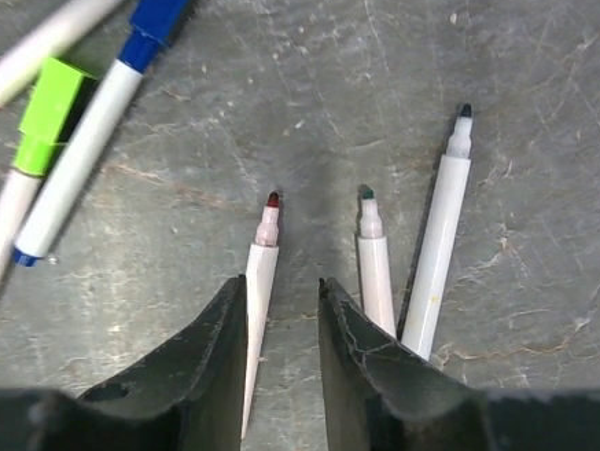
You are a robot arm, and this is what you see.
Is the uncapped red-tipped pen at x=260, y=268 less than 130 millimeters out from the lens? nope
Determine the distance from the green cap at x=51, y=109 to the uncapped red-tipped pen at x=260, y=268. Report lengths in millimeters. That's roughly 79 millimeters.
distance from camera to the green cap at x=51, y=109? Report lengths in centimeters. Roughly 15.5 centimeters from the viewpoint.
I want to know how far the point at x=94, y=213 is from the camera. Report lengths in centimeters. Close to 17.2 centimeters.
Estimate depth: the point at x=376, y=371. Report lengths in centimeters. Roughly 8.4 centimeters from the viewpoint.
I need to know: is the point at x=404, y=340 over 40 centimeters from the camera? nope
